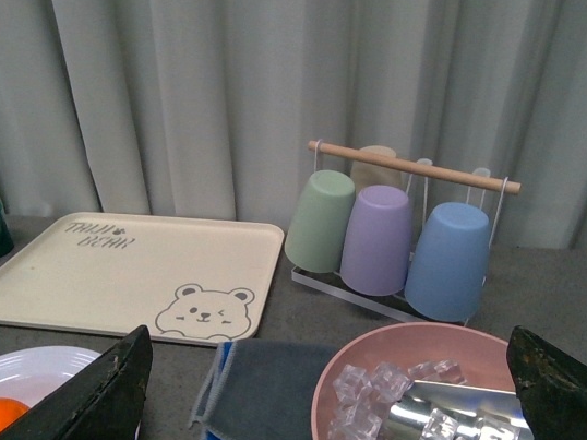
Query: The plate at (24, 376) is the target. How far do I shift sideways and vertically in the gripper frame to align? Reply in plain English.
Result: In the end effector's frame, pointing the fingers straight at the plate at (24, 376) calls for a shift of 26.7 cm left and 26.0 cm down.
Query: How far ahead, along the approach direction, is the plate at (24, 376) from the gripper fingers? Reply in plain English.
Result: The approach-axis offset between the TCP and the plate at (24, 376) is 22.5 cm.
